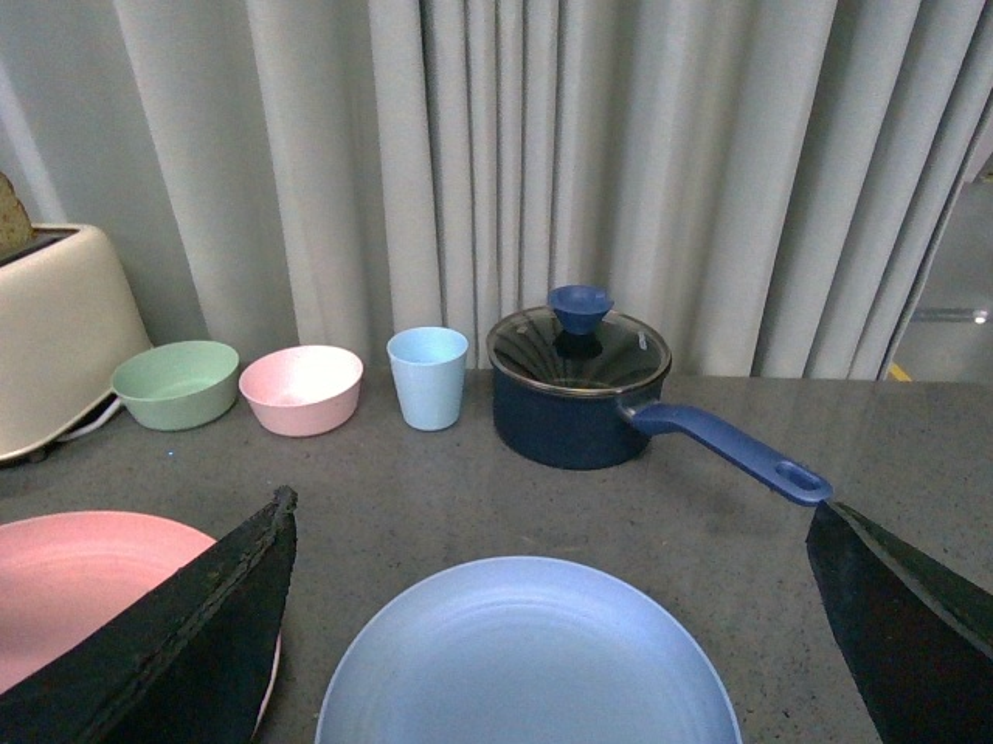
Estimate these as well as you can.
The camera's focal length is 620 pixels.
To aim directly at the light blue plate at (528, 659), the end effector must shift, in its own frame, down.
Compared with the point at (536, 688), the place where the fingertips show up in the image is higher.
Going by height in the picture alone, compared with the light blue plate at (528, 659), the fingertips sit higher.
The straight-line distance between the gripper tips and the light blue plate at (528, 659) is 32.2 centimetres.
